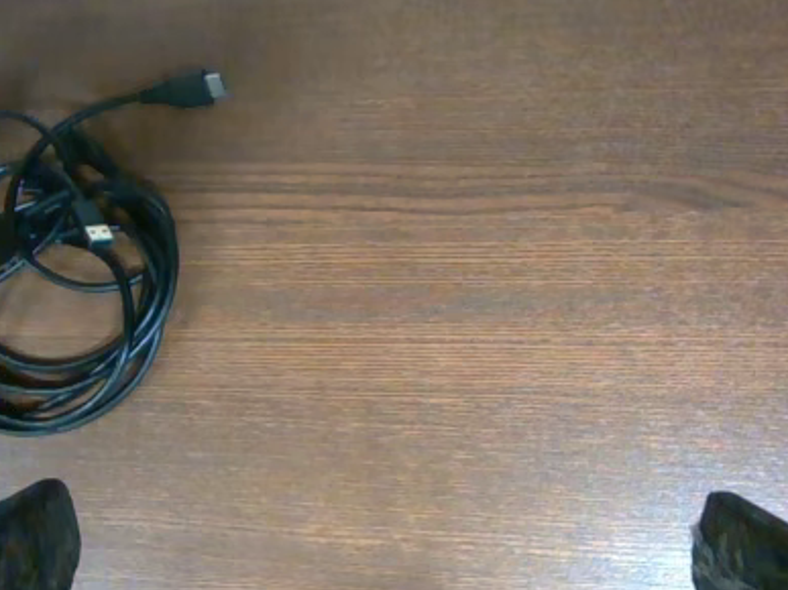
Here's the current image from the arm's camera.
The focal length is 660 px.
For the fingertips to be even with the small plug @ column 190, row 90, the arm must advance 13.0 in.
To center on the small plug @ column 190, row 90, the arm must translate left.
